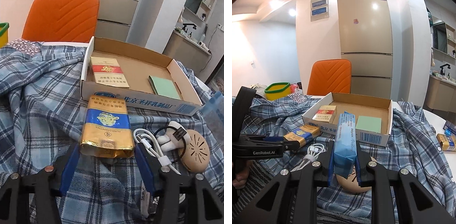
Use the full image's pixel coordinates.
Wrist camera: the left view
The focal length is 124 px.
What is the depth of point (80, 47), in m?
0.303
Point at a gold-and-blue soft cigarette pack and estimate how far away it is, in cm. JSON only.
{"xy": [107, 125], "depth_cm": 13.4}
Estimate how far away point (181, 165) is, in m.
0.152
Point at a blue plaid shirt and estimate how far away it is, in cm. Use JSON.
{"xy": [16, 109], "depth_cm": 12.5}
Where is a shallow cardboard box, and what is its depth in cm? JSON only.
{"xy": [139, 103], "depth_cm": 19.4}
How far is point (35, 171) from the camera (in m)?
0.105
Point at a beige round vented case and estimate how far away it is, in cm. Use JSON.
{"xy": [198, 150], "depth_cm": 16.1}
